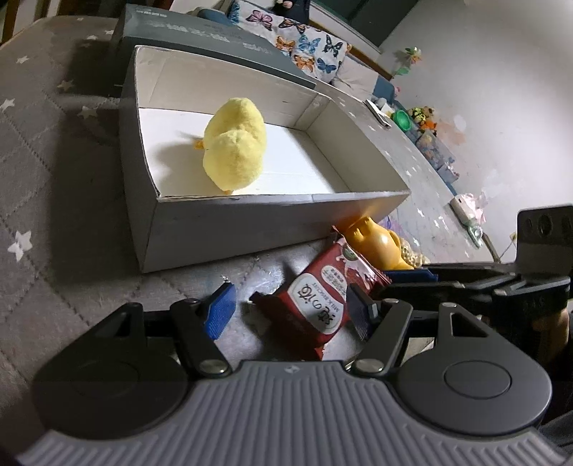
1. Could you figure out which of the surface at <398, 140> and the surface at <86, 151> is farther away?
surface at <398, 140>
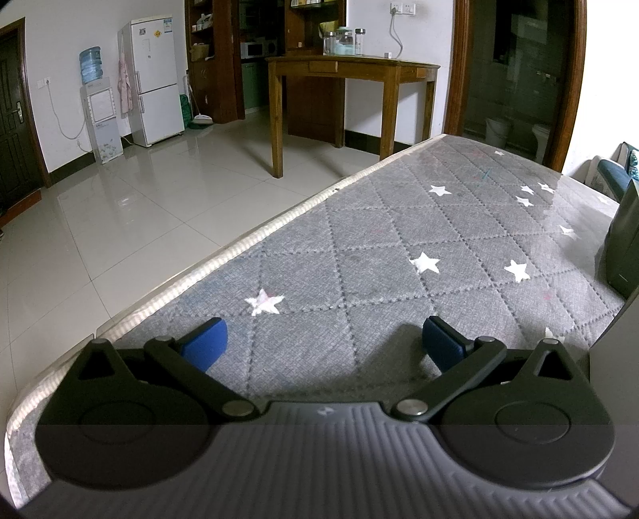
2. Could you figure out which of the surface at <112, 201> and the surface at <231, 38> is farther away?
surface at <231, 38>
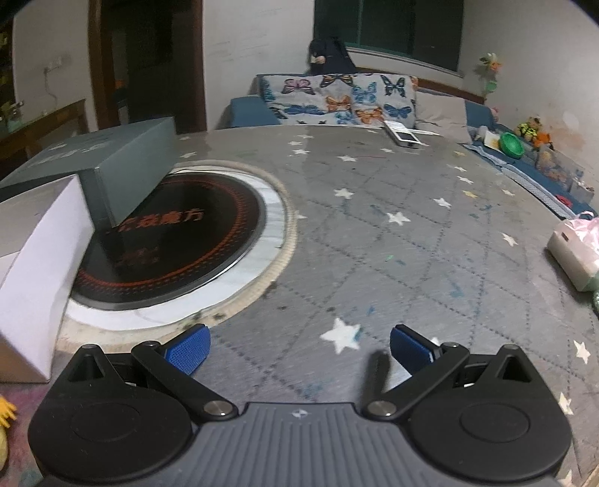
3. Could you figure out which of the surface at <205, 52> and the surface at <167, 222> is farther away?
surface at <205, 52>
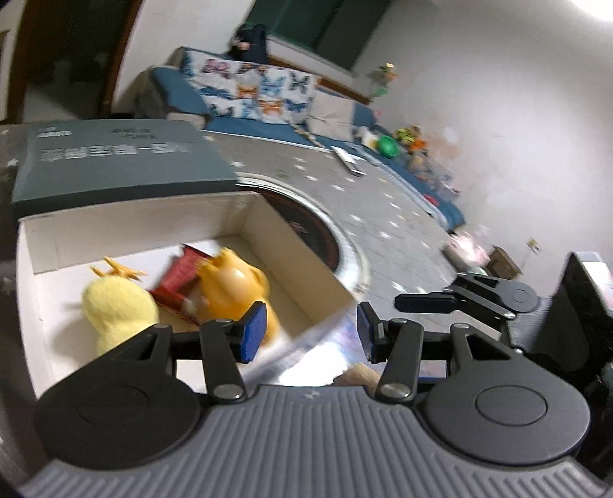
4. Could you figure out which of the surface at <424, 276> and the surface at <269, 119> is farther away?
surface at <269, 119>
